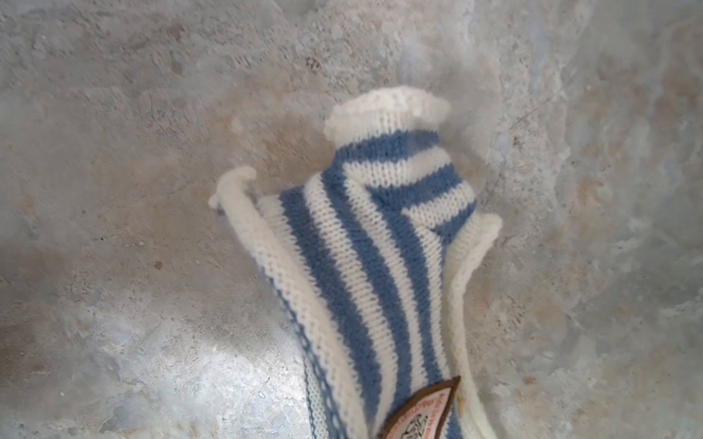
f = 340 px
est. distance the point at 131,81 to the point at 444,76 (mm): 134
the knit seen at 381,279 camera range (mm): 100
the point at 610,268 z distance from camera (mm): 140
